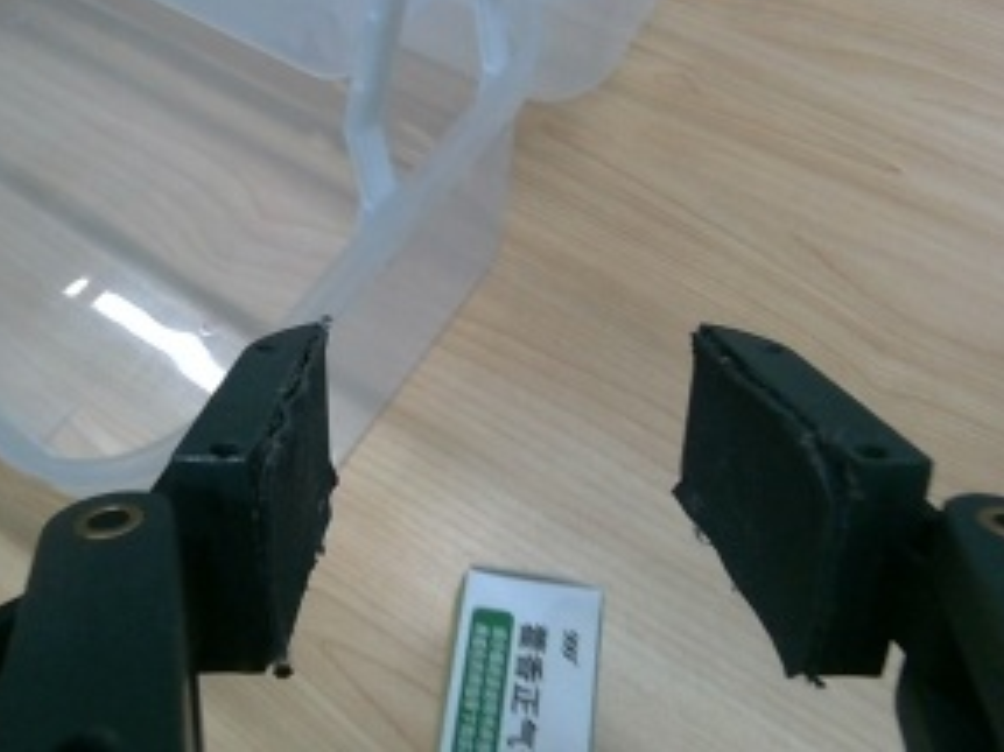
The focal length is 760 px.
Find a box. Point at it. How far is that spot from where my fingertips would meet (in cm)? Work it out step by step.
Where the fingertips would meet: at (502, 376), depth ~ 11.2 cm
Box: at (522, 669), depth ~ 14.4 cm
Forward = object depth - fingertip depth = 14.4 - 11.2 = 3.2 cm
Right of the fingertips ~ 0.6 cm
Down from the fingertips ~ 5.8 cm
Straight-line distance = sqrt(forward**2 + right**2 + down**2) = sqrt(3.2**2 + 0.6**2 + 5.8**2) = 6.7 cm
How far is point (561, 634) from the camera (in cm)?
14.6
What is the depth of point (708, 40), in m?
0.363
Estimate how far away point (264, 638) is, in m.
0.075
